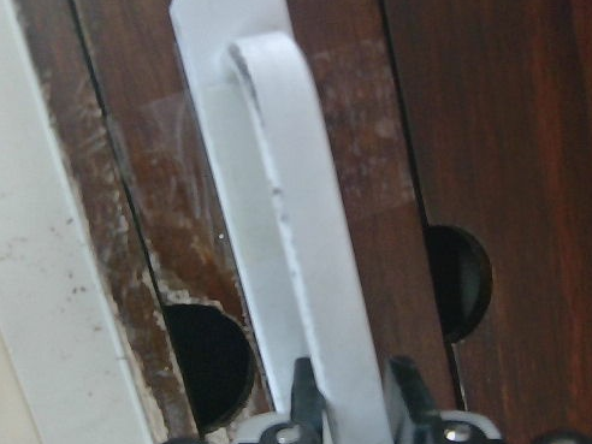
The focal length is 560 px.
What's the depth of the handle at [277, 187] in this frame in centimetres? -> 12.0 centimetres or so.
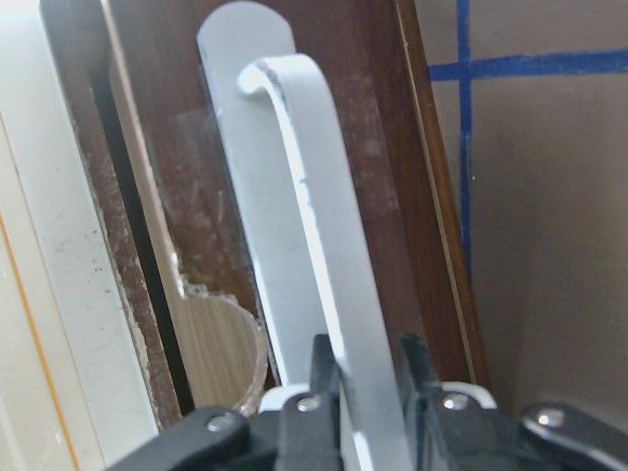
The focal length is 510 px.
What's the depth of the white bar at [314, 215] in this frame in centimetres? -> 12.3 centimetres or so.
